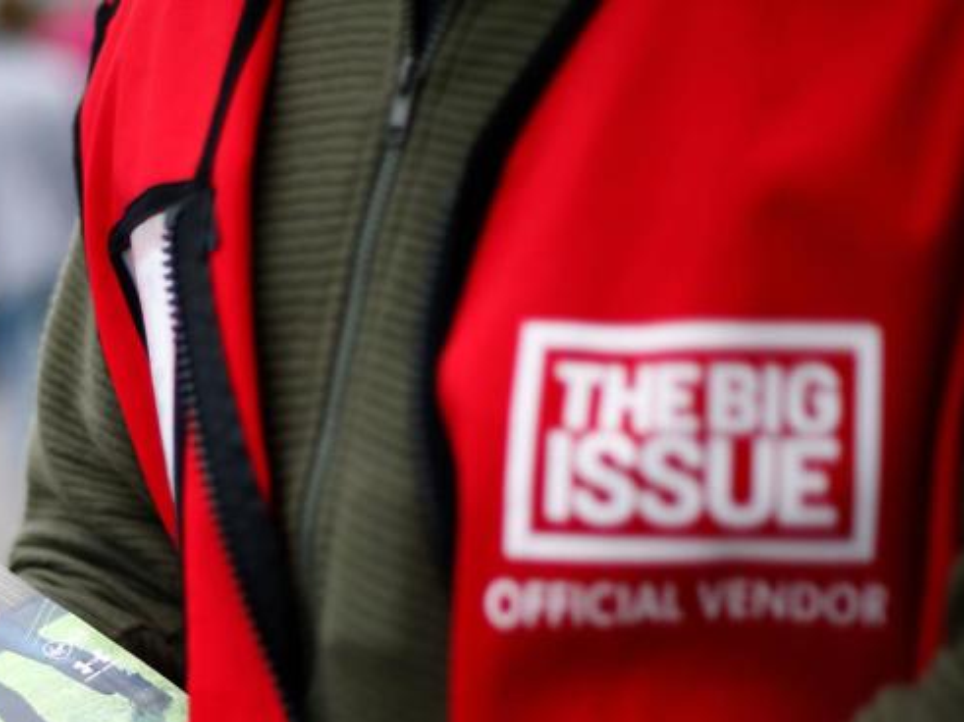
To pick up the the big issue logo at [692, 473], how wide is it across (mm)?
120 mm

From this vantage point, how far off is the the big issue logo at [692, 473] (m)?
0.822 m

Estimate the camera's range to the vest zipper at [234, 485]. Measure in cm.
91.0 cm

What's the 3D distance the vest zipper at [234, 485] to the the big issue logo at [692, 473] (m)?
0.168 m

